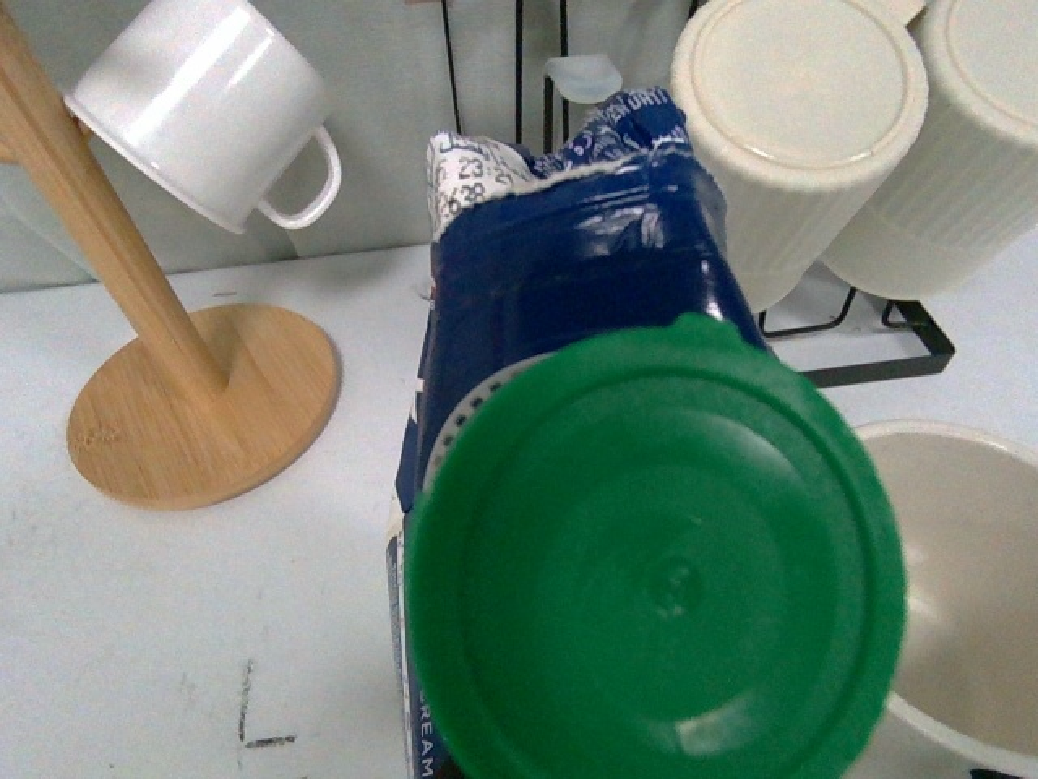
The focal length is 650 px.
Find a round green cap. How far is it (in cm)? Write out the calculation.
Position in the image: (649, 560)
Edges: (407, 546), (899, 546)
Size in pixels = 899 - 407 = 492 px
Physical size ≈ 4.3 cm
Distance from the camera = focal length · physical size / size in pixels = 650 · 4.3 / 492 = 5.7 cm
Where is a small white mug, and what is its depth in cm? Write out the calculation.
Position in the image: (203, 98)
Edges: (162, 188), (291, 44)
Size in pixels = √((291 - 162)² + (188 - 44)²) = 193 px
Physical size ≈ 6.9 cm
Distance from the camera = focal length · physical size / size in pixels = 650 · 6.9 / 193 = 23.2 cm
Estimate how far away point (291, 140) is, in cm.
24.9
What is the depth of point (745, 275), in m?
0.24
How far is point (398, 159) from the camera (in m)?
0.34
